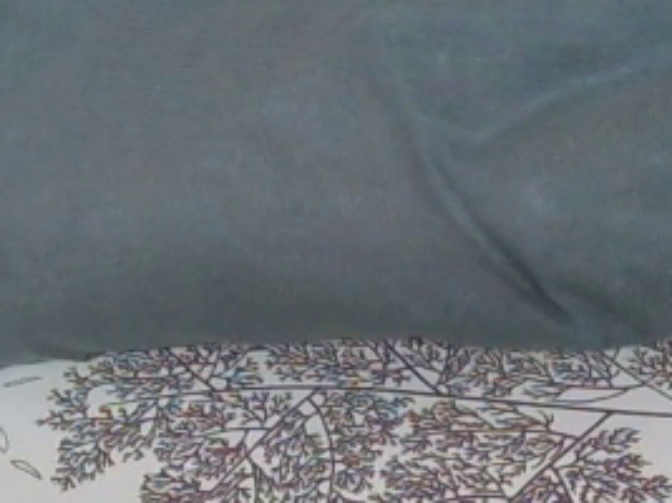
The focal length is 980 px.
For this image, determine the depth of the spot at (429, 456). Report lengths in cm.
19.5 centimetres
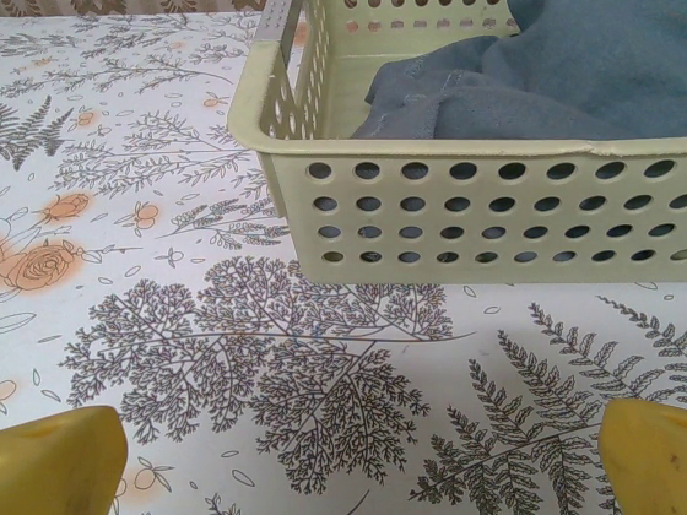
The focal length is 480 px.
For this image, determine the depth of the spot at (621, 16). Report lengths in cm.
17.5 centimetres
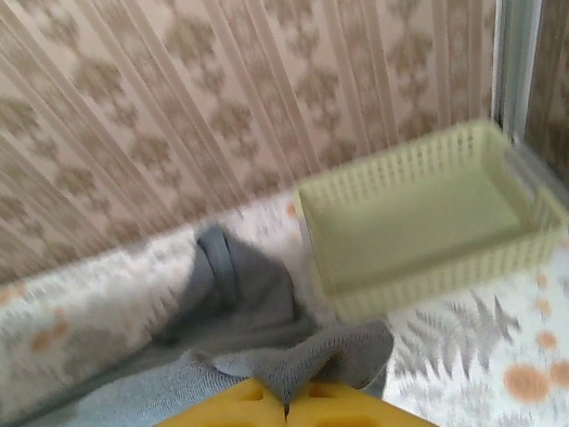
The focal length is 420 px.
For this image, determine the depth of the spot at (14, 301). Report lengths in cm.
79.6 centimetres
